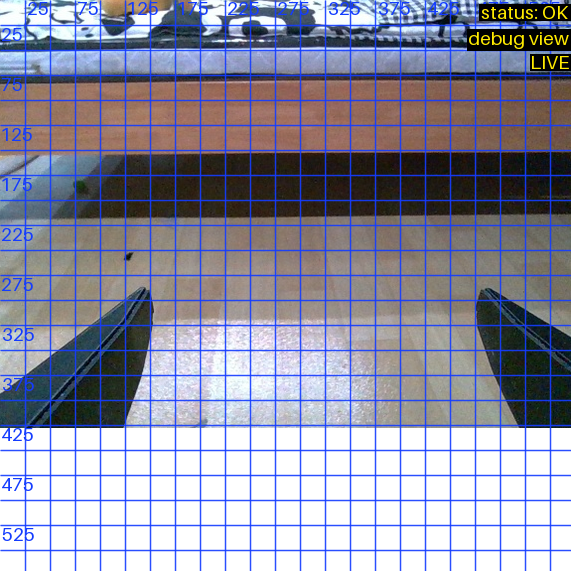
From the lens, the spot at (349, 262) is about 1.00 metres away.
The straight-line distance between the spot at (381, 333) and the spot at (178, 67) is 0.72 metres.
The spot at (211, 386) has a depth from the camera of 0.70 metres.
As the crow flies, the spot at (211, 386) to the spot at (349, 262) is 0.46 metres.
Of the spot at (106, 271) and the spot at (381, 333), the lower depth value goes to the spot at (381, 333).
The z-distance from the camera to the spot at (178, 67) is 0.87 metres.
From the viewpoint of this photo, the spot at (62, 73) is 0.87 metres away.
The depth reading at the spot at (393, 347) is 0.78 metres.
